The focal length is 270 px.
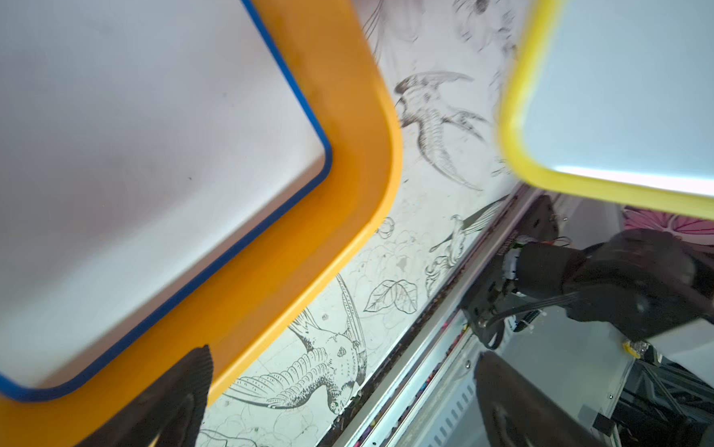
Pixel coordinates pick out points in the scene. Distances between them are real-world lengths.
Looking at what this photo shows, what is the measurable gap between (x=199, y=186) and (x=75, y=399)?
0.403 feet

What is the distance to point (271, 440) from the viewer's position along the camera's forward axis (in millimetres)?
218

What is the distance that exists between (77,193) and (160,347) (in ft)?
0.29

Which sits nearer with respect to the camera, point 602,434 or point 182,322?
point 182,322

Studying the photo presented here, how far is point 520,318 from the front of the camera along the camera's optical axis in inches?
15.59

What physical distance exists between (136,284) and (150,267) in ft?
0.04

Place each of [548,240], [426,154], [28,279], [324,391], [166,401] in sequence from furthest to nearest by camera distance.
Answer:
[548,240], [426,154], [324,391], [28,279], [166,401]

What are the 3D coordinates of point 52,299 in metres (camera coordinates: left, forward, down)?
(0.162, 0.138, 0.038)

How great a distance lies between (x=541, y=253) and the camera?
32.2 cm

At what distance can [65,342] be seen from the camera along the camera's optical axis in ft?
0.47

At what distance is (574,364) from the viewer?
507 millimetres

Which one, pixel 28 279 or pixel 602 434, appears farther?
pixel 602 434

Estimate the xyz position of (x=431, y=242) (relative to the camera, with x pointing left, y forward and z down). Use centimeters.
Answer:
(-7.6, 28.7, 1.8)

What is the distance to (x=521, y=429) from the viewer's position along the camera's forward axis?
78 millimetres

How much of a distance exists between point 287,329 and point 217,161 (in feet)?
0.42

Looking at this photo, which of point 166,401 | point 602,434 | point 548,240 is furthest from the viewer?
point 602,434

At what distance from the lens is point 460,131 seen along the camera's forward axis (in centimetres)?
28.7

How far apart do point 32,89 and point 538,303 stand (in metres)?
0.43

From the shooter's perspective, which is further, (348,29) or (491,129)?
(491,129)

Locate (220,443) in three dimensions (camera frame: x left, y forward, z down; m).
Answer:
(0.098, 0.197, 0.148)

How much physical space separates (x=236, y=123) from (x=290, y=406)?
8.16 inches

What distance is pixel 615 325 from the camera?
0.876ft

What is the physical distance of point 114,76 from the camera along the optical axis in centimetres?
13.8
